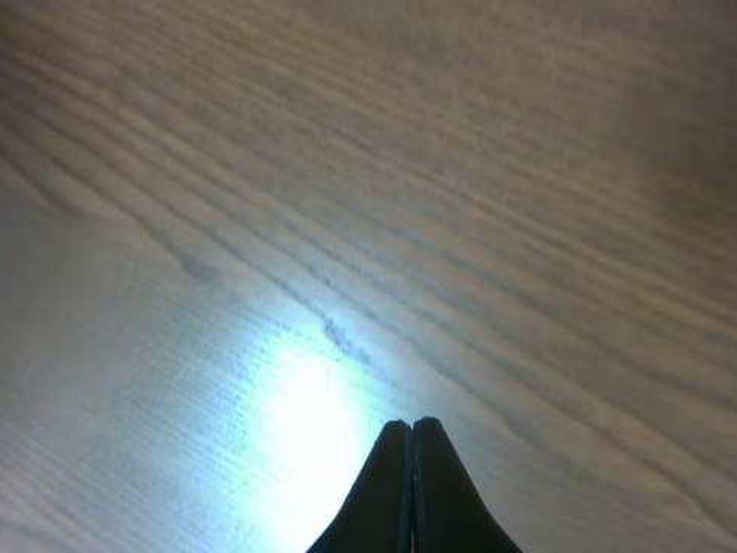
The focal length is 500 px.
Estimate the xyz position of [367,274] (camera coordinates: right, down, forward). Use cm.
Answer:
(0.0, -0.1, 22.8)

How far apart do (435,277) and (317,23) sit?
4.91 inches

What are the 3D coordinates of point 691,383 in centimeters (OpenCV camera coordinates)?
(13.1, 4.3, 19.2)

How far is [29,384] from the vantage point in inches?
11.64

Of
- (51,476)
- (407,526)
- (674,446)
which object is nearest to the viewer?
(407,526)

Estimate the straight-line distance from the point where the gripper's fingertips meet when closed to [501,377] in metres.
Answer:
0.13

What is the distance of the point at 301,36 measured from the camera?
0.23m

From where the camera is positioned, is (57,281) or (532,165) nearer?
(532,165)

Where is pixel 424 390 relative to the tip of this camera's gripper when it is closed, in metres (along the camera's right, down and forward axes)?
(0.019, 0.018, 0.131)

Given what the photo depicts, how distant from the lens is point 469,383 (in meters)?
0.22

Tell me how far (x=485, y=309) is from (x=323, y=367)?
0.08 metres

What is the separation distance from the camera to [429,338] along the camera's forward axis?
22.3cm

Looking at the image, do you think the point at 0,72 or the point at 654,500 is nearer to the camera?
the point at 654,500

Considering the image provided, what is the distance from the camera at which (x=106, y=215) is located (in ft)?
0.88

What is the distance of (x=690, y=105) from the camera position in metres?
0.18

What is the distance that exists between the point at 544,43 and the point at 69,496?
0.34 m

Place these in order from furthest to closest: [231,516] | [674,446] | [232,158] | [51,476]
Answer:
1. [51,476]
2. [231,516]
3. [232,158]
4. [674,446]

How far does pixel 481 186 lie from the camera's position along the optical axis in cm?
20.9

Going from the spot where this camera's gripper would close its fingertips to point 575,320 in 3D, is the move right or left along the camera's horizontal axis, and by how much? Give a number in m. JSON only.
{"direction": "right", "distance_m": 0.080}

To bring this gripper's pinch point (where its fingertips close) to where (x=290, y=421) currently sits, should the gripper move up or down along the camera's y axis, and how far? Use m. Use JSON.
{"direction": "down", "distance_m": 0.037}

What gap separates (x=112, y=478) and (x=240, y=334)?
120mm

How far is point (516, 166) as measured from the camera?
204 mm

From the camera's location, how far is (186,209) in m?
0.25

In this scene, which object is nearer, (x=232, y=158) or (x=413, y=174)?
(x=413, y=174)

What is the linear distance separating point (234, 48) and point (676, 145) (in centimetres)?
19.7

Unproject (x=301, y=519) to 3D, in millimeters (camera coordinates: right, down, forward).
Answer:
(-33, 122, 253)

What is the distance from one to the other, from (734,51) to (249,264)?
0.22 m
